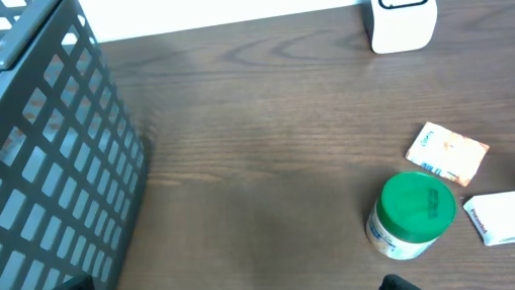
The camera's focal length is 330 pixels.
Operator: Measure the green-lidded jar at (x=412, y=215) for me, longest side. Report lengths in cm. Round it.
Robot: 10
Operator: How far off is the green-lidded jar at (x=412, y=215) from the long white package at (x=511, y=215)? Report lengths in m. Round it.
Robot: 0.14
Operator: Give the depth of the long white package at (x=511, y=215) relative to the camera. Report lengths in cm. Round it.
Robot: 35
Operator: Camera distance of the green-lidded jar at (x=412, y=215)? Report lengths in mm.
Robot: 304
